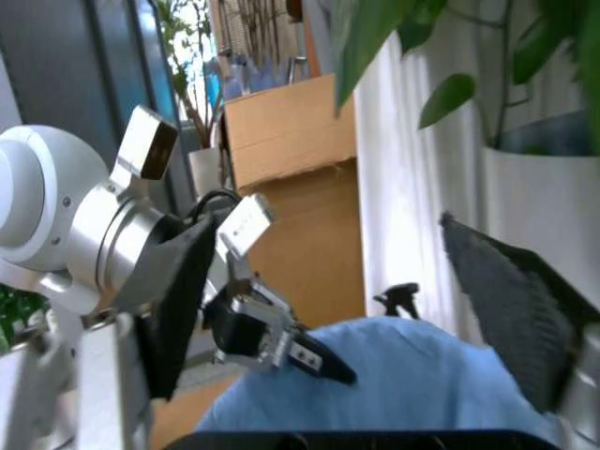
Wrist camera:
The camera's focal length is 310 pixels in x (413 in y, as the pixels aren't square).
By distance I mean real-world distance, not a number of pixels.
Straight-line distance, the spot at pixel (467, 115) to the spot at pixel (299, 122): 37.8 centimeters.
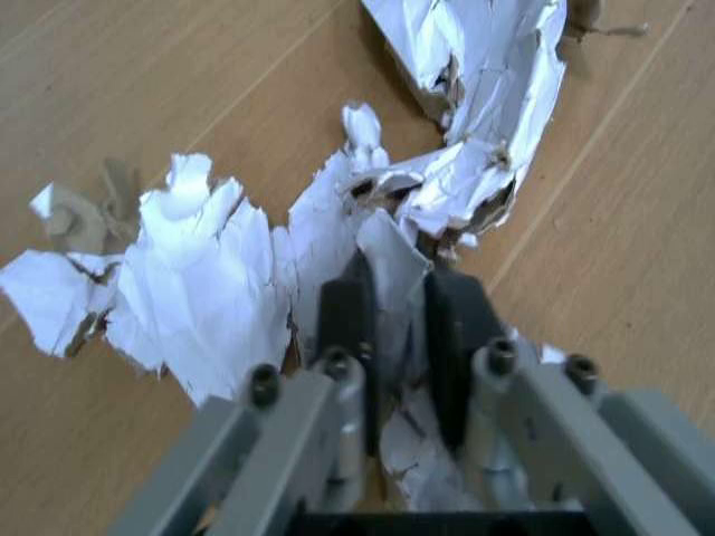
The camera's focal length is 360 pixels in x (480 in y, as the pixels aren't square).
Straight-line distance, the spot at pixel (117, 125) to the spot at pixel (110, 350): 10.9 centimeters.
